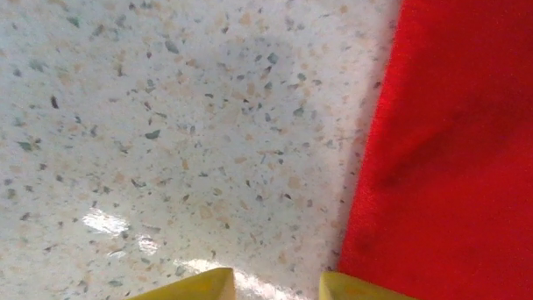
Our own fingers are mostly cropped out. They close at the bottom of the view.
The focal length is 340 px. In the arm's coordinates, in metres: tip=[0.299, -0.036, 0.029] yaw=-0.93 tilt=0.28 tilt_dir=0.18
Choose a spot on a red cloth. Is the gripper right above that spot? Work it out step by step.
Red cloth: pixel (450, 230)
Spot straight below the gripper: (268, 252)
Error right in the image: about 0.062 m
Error up in the image: about 0.006 m
Image right, in the arm's axes = (cos(yaw), sin(yaw)) = (cos(-0.93), sin(-0.93)) = (0.598, -0.802)
Image up, in the arm's axes = (-sin(yaw), cos(yaw)) = (0.802, 0.598)
Move = error right * image right + error up * image up = 0.062 * (0.598, -0.802) + 0.006 * (0.802, 0.598) = (0.042, -0.046) m
New position = tip + move = (0.299, -0.036) + (0.042, -0.046) = (0.341, -0.082) m
Length of the move = sqrt(0.042^2 + (-0.046)^2) = 0.062 m
Lined up (within 0.02 m)? 0.062 >= 0.02, so no
